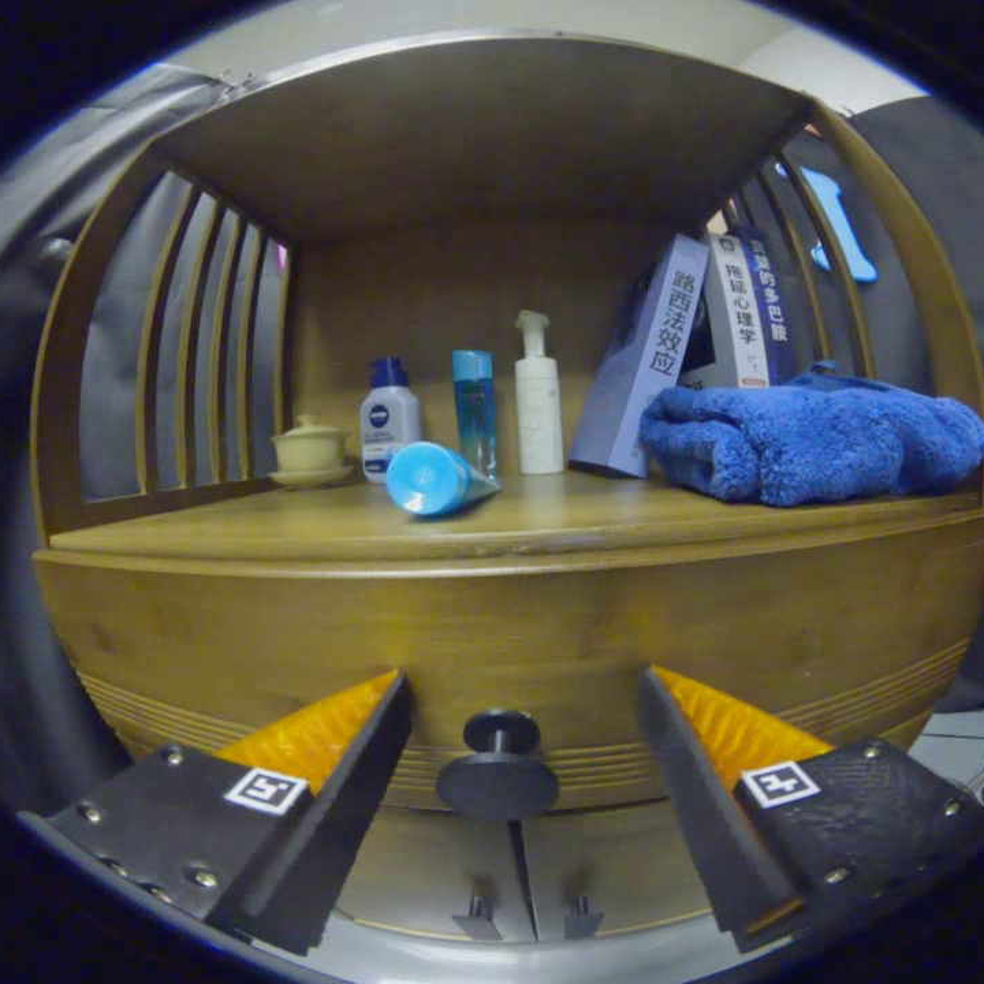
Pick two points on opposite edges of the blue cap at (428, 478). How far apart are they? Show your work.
Physical size ≈ 3.4 cm
Edge pixels: (386, 478), (469, 478)
Size in pixels = 469 - 386 = 83 px
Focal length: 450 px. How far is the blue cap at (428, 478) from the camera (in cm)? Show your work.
Depth = focal length · physical size / size in pixels = 450 · 3.4 / 83 = 18.4 cm
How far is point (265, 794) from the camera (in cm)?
5.8
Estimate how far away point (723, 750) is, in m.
0.088
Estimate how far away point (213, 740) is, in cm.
14.7
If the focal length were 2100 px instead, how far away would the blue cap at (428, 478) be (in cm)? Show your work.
Depth = focal length · physical size / size in pixels = 2100 · 3.4 / 83 = 86.0 cm
